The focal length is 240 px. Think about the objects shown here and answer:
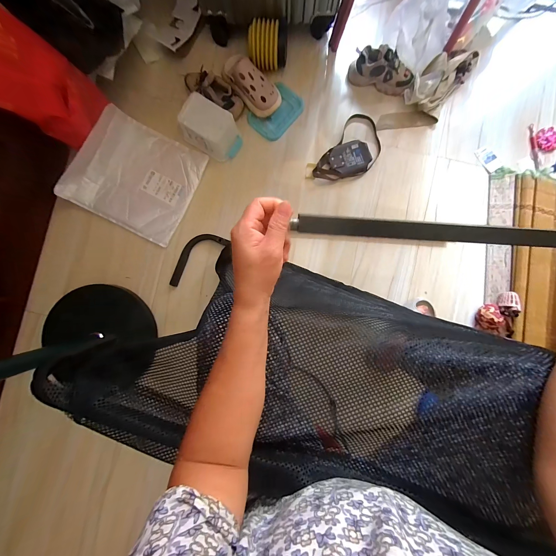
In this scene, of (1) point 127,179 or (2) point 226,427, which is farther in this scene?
(1) point 127,179

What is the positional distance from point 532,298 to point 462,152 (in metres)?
0.51

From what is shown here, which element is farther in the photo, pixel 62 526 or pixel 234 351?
pixel 62 526

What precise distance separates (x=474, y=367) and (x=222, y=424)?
14.60 inches

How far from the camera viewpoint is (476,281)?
789 mm

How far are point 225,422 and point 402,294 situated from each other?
0.71 meters

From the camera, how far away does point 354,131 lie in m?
0.80

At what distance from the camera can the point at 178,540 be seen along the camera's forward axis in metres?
0.18

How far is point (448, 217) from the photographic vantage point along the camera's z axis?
2.593ft

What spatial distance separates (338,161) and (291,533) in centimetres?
84.8

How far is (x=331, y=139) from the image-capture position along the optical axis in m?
0.80

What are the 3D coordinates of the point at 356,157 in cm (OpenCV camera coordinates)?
(25.3, -39.0, 78.4)

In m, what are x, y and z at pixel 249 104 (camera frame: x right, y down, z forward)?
(-0.091, -0.554, 0.774)

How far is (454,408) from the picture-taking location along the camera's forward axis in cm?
36.2

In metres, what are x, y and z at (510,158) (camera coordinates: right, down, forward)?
(0.769, -0.394, 0.804)

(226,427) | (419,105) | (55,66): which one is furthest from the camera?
(419,105)

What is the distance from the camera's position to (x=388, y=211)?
79.9cm

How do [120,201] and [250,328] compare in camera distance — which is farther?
[120,201]

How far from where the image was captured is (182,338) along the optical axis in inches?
17.60

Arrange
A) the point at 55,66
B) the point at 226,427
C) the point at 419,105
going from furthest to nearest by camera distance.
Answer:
1. the point at 419,105
2. the point at 55,66
3. the point at 226,427

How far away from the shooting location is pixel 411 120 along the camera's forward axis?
0.80m

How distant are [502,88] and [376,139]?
45.8 cm

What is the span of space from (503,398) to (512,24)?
1.26m
